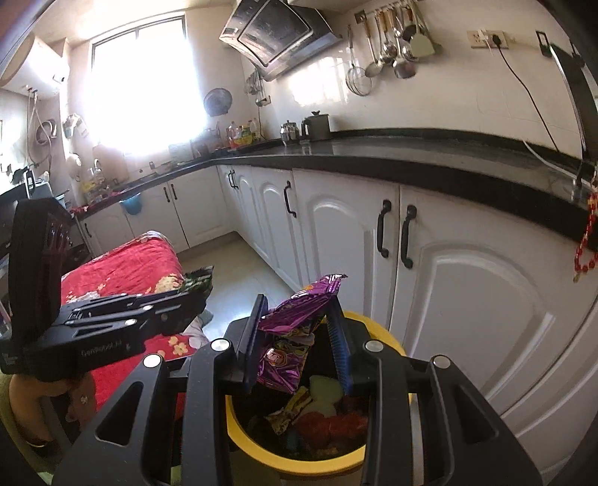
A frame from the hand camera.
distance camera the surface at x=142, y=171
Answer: around 1.806 m
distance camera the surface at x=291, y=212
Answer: around 0.767 m
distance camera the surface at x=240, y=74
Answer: around 1.891 m
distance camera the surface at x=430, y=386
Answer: around 0.057 m
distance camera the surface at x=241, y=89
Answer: around 1.955 m
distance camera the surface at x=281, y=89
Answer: around 1.487 m
